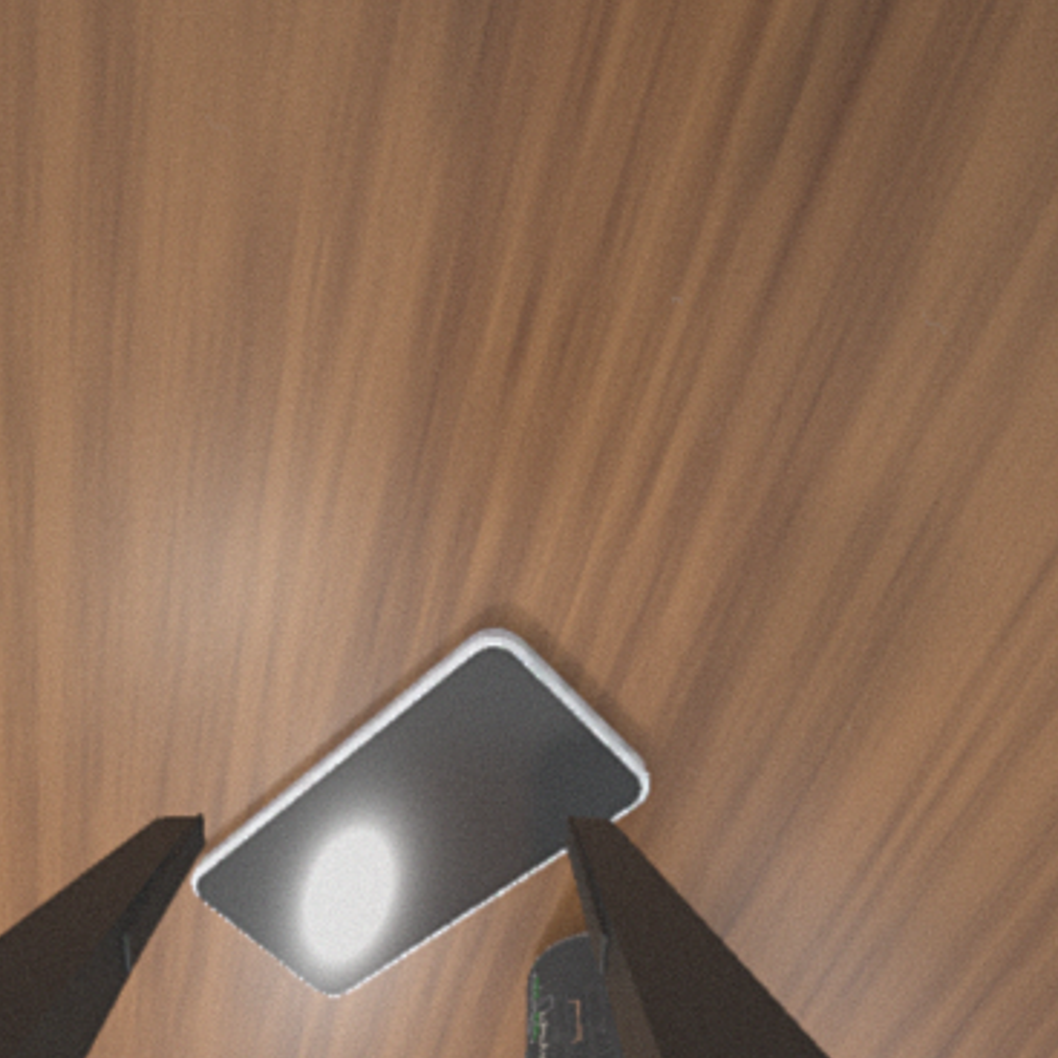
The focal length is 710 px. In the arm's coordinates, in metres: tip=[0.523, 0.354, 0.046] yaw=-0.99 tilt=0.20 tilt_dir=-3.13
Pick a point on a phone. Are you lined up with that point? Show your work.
Phone: pixel (422, 817)
Going straight down, the gripper lands at: (450, 602)
Error right in the image ≈ -0.008 m
Error up in the image ≈ -0.068 m
Image right, in the arm's axes = (cos(yaw), sin(yaw)) = (cos(-0.99), sin(-0.99)) = (0.549, -0.836)
Image up, in the arm's axes = (-sin(yaw), cos(yaw)) = (0.836, 0.549)
Move = error right * image right + error up * image up = -0.008 * (0.549, -0.836) + (-0.068) * (0.836, 0.549) = (-0.061, -0.031) m
Target = tip + move = (0.523, 0.354) + (-0.061, -0.031) = (0.462, 0.323) m
Length of the move = sqrt((-0.061)^2 + (-0.031)^2) = 0.068 m
Lined up (within 0.02 m)? 0.068 >= 0.02, so no
